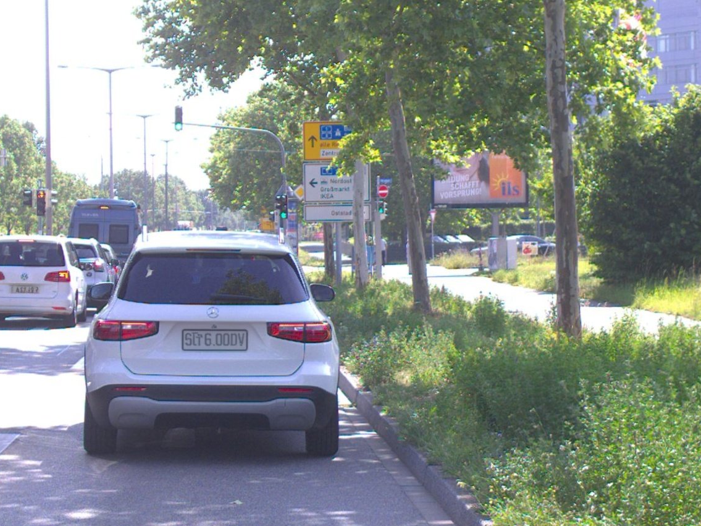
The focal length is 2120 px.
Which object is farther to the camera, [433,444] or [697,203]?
[697,203]

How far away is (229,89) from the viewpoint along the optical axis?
6495cm

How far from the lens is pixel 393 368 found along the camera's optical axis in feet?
67.8

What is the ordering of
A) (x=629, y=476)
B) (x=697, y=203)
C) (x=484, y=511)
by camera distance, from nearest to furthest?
(x=629, y=476), (x=484, y=511), (x=697, y=203)

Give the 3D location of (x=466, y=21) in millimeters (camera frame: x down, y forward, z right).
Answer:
(-3705, 32777, 1786)

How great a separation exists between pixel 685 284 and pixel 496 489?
36.5 metres

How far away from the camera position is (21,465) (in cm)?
1452

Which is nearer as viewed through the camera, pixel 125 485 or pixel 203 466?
pixel 125 485

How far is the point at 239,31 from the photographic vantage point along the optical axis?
52931mm

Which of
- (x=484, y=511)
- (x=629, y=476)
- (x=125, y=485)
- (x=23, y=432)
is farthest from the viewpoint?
(x=23, y=432)

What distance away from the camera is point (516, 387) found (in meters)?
14.9

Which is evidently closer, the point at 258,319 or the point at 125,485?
the point at 125,485

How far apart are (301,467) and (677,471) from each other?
5621mm

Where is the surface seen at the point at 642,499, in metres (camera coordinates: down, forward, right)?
(0.97, 8.82, 1.21)

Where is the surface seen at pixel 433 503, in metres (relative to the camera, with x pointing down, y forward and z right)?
(1.43, 12.69, 0.50)

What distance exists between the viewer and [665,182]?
52.3m

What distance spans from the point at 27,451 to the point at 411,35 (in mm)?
19880

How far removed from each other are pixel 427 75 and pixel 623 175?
19.5m

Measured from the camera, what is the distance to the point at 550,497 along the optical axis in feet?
34.7

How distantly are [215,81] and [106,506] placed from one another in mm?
52405

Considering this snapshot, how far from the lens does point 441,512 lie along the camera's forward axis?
486 inches

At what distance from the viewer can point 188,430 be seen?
14.3 metres

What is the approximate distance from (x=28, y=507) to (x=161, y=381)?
2.20m
